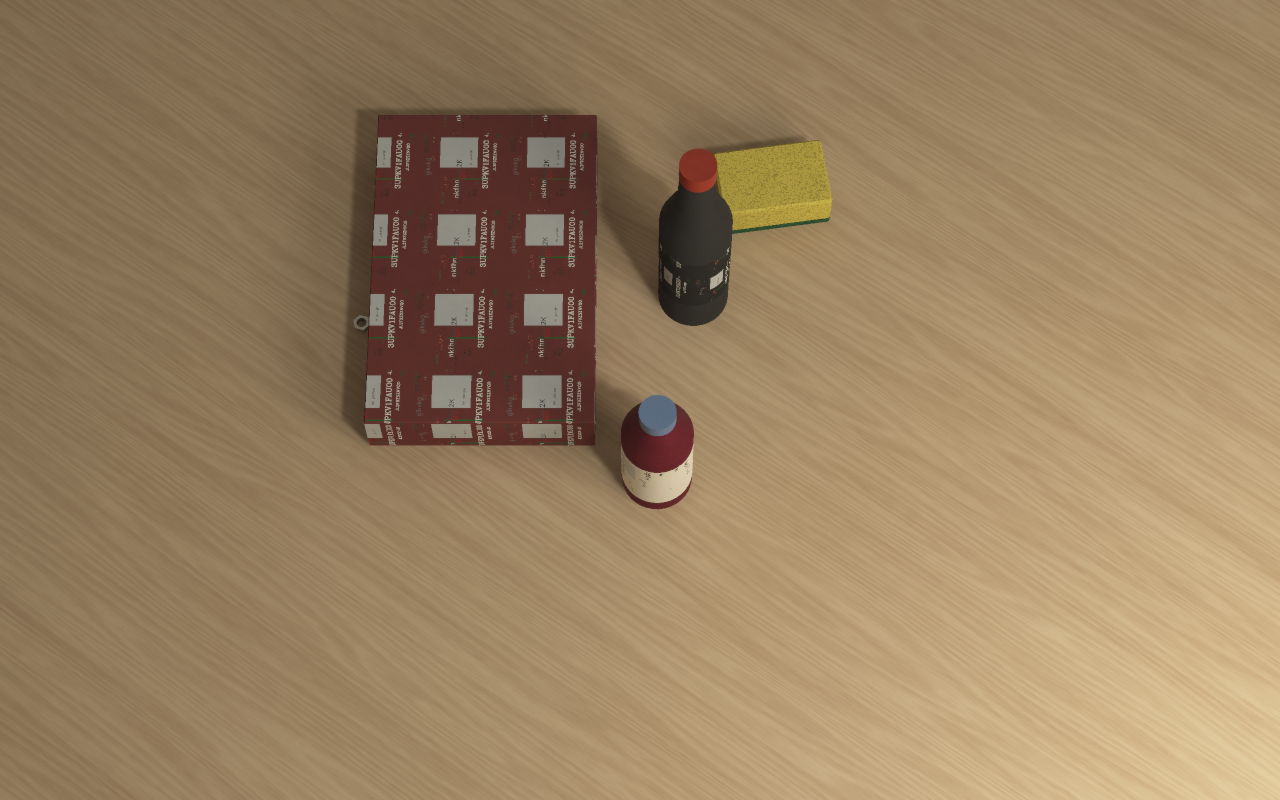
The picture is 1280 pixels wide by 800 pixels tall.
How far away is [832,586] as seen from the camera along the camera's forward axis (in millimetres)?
2131

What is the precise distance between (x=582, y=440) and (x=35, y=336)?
480 millimetres

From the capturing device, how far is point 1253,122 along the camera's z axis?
2303 millimetres

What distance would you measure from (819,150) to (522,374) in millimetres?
333

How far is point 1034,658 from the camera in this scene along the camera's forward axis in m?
2.106

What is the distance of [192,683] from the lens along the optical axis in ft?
6.884

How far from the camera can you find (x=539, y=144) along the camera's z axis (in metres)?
2.238

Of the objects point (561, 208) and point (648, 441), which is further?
point (561, 208)

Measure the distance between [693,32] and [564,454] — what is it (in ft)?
1.396

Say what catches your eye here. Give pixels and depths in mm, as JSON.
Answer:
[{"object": "sponge", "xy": [775, 186], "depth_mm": 2234}]

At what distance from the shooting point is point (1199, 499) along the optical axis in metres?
2.161

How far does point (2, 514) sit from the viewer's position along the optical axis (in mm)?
2157

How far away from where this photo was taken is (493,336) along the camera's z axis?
216.5 cm

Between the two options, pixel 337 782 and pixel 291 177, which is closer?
pixel 337 782

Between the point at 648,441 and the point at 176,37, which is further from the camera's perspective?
the point at 176,37

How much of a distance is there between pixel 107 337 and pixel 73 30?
31.0cm

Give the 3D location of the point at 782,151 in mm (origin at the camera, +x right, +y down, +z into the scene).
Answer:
(123, -215, 2248)

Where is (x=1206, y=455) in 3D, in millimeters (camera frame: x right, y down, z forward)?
(474, 46, 2177)
